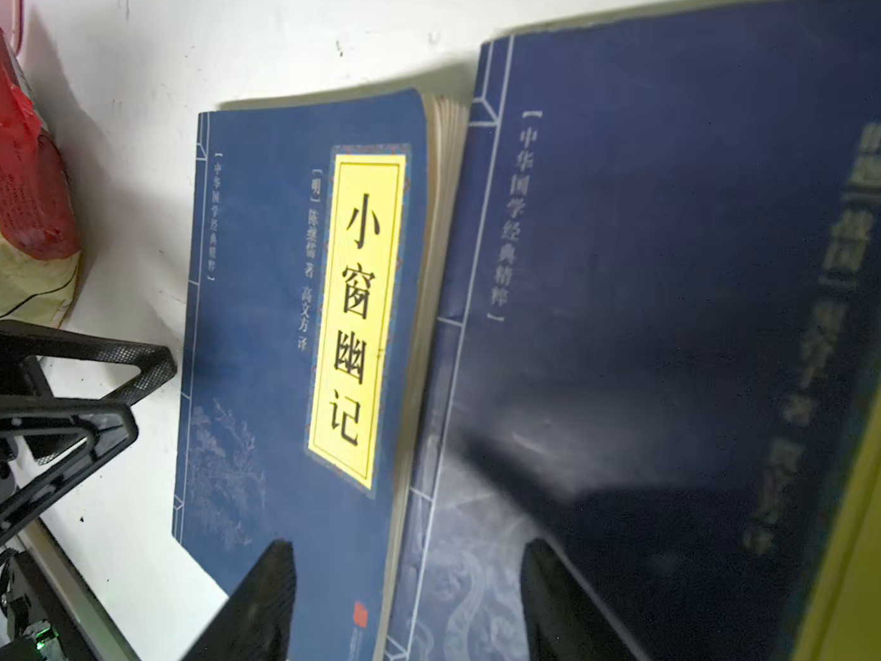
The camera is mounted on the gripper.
How deep is the navy book at (722, 167) relative to the fingertips, in the gripper's pointing direction? Round it. -> 0.02 m
How far must the end effector travel sideways and vertically to aim directly at the navy book at (722, 167)? Round it. -> 0.06 m to the right, 0.07 m up
